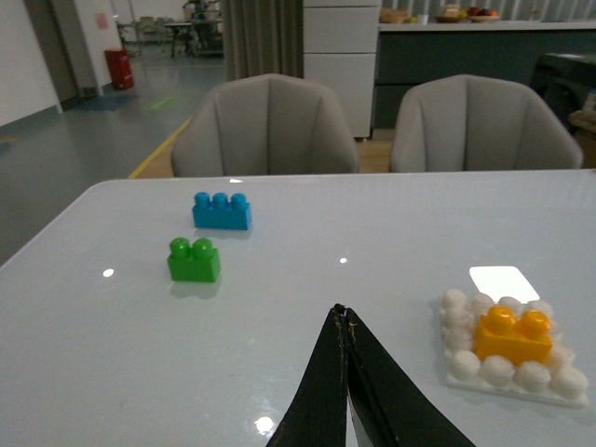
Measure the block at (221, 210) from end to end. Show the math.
Physical span ≈ 9.9 cm
Edges: (193, 209), (250, 212)
Apparent span = √((250 − 193)² + (212 − 209)²) = 57 px
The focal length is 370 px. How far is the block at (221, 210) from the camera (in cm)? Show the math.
Distance = focal length × physical span ÷ apparent span = 370 × 9.9 ÷ 57 = 64.3 cm
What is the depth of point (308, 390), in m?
0.070
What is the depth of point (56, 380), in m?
0.392
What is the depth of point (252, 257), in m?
0.577
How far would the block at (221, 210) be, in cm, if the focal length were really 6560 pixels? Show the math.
Distance = focal length × physical span ÷ apparent span = 6560 × 9.9 ÷ 57 = 1139.4 cm
